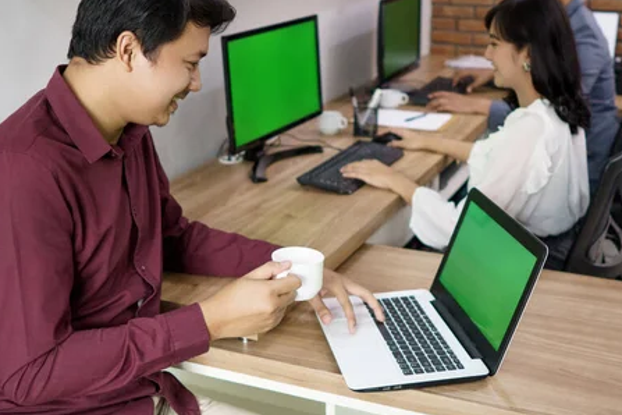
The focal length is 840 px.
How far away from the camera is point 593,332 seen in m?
1.60

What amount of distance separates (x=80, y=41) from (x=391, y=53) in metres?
2.39

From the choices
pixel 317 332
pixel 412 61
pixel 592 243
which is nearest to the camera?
pixel 317 332

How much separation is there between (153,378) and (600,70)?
7.70 feet

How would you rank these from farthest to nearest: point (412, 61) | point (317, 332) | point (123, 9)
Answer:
point (412, 61) → point (317, 332) → point (123, 9)

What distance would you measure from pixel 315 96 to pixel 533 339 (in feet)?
4.95

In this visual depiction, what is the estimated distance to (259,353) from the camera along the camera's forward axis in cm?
153

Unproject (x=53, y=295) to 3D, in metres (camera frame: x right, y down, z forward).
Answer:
(-0.39, 0.13, 1.28)

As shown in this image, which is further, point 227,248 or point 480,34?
point 480,34

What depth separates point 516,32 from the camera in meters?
2.24

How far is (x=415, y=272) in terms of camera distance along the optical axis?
191 centimetres

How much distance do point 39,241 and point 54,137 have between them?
192mm

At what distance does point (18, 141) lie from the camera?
1319 mm

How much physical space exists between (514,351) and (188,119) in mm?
1384

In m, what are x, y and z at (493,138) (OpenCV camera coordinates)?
(0.51, -0.19, 2.30)

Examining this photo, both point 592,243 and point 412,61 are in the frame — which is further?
point 412,61

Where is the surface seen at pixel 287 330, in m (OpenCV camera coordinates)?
(-0.05, 0.24, 1.63)

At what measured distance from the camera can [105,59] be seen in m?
1.38

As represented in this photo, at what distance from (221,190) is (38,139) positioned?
108cm

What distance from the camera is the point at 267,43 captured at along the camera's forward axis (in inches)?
99.4

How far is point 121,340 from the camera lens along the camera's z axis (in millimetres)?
1332

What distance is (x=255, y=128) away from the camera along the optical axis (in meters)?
2.50

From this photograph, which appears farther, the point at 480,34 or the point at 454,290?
the point at 480,34
